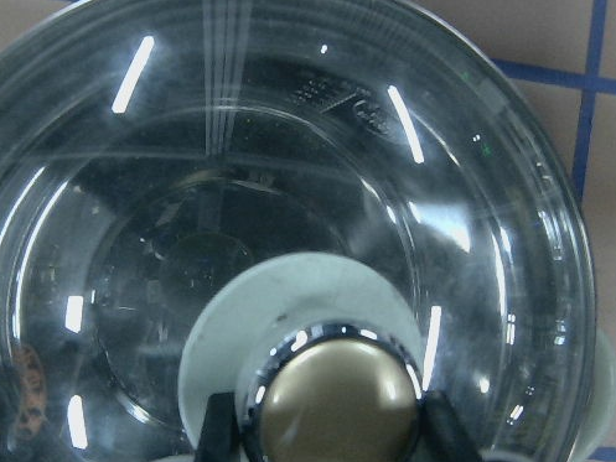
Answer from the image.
Question: whats closer to the camera the point at x=259, y=414 or the point at x=65, y=222
[A] the point at x=65, y=222
[B] the point at x=259, y=414
Answer: B

Question: Tell me the distance between the camera and the point at x=68, y=373.
[A] 1.0 in
[B] 4.0 in
[C] 8.1 in
[D] 2.0 in
Answer: C

Question: What's the range from the camera to the point at x=70, y=138?
[A] 7.6 in
[B] 3.6 in
Answer: A

Question: How far back from the lens is the point at x=99, y=190?
[A] 12.0 in
[B] 8.1 in
Answer: B

Question: Find out if the point at x=431, y=374 is farther than 6 in from the camera
[A] Yes
[B] No
Answer: A

Question: From where this photo was taken, how far away is the point at x=114, y=138?
[A] 61.6 in
[B] 7.9 in
[C] 31.1 in
[D] 15.7 in
Answer: B

Question: From the point at x=70, y=138, how far is the point at x=65, y=222?
[A] 2.2 in
[B] 1.2 in
Answer: B

